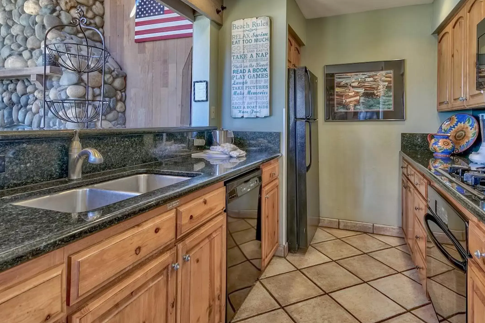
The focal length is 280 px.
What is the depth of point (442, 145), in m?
2.355
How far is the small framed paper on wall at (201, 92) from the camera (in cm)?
260.4
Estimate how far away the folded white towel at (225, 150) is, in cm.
218.0
